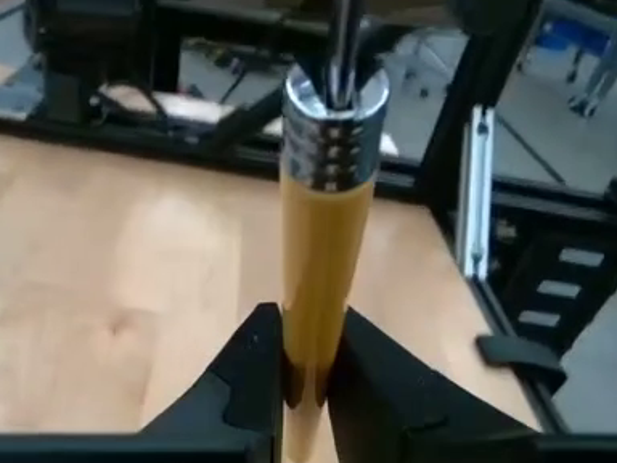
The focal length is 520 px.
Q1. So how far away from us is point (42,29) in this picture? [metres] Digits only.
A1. 0.417

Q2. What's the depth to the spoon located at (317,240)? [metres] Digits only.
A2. 0.069

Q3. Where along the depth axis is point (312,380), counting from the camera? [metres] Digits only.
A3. 0.090

